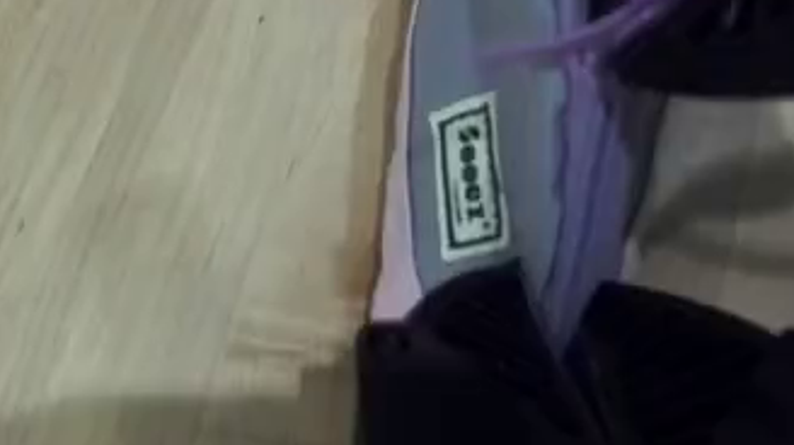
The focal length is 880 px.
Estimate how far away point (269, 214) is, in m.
0.272
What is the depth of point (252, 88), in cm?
28.3
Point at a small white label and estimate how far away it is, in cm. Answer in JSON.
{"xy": [470, 187], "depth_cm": 19.9}
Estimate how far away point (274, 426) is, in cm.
25.4
